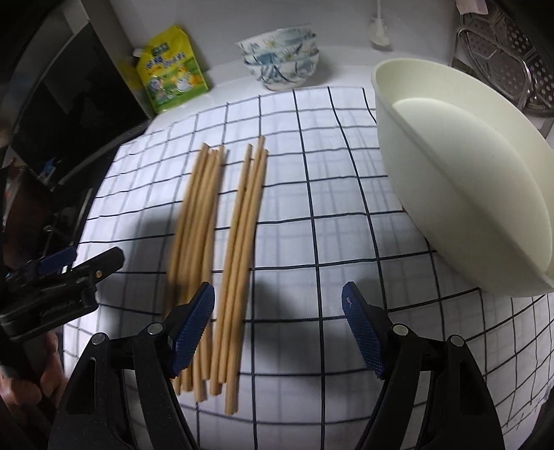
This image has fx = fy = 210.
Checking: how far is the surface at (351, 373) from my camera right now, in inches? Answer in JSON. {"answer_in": 4.4}
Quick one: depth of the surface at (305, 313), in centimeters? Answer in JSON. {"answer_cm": 13.7}
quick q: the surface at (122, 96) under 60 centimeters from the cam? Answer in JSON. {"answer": true}
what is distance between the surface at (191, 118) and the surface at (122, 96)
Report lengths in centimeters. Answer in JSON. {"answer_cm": 19.9}
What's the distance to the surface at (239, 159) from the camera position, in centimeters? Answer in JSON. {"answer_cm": 21.5}
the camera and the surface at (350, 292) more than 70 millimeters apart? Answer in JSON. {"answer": true}
